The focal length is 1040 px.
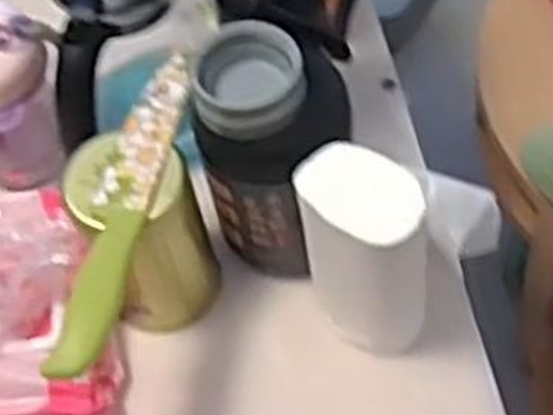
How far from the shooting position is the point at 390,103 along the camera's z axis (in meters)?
0.885

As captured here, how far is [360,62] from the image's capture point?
912mm

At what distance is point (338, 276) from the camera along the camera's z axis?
713 mm

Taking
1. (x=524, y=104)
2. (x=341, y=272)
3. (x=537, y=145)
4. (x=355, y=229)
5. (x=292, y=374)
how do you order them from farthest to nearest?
1. (x=524, y=104)
2. (x=537, y=145)
3. (x=292, y=374)
4. (x=341, y=272)
5. (x=355, y=229)

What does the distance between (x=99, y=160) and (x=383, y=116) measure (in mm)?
278

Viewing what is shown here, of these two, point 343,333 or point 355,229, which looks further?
point 343,333

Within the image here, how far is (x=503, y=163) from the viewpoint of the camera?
1216 millimetres

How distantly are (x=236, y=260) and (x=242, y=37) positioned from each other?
0.691ft

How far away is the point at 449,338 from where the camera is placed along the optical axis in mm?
758

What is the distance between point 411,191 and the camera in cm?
63.7

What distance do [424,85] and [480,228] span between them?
1.220 m

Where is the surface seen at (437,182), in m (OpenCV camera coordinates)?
(0.115, -0.017, 0.735)

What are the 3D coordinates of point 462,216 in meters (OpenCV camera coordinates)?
(0.137, 0.007, 0.759)

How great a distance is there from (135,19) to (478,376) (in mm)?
357

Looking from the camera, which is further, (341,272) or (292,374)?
(292,374)

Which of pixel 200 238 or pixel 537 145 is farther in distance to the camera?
pixel 537 145

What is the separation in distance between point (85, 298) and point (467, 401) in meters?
0.284

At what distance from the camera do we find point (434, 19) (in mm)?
1922

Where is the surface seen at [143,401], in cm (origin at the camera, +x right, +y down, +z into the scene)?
(-9.4, 13.7, 76.6)

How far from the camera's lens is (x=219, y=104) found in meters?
0.663

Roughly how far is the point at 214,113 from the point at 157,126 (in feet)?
0.195

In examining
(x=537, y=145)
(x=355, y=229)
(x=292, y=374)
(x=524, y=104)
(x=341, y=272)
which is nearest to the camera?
(x=355, y=229)

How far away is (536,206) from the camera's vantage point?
46.44 inches
